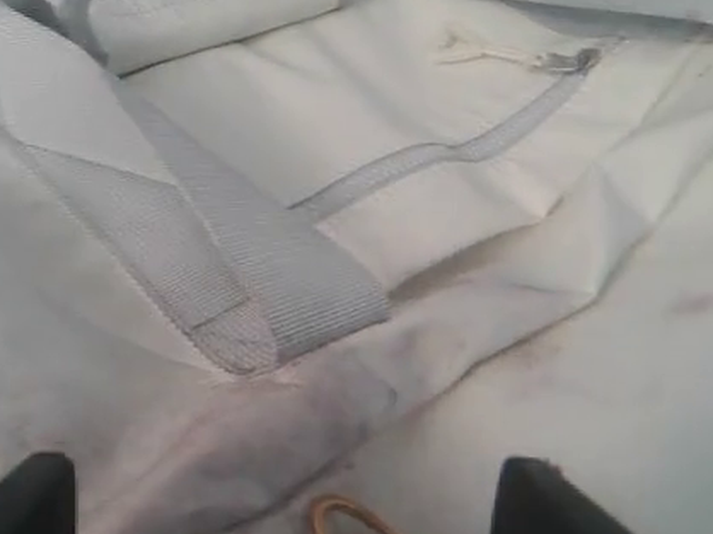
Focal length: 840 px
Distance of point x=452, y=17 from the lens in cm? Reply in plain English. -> From where the picture was taken, point x=452, y=17 is about 33.0cm away.
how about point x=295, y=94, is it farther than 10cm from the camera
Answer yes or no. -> yes
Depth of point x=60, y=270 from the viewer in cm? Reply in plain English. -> Point x=60, y=270 is at a depth of 20.0cm.
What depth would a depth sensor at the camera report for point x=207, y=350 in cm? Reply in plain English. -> Along the camera's viewing axis, point x=207, y=350 is 20.4cm out.
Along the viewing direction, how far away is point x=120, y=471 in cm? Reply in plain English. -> The distance between the lens and point x=120, y=471 is 18.0cm.
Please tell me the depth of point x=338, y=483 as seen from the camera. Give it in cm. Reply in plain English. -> Point x=338, y=483 lies at roughly 21.6cm from the camera.
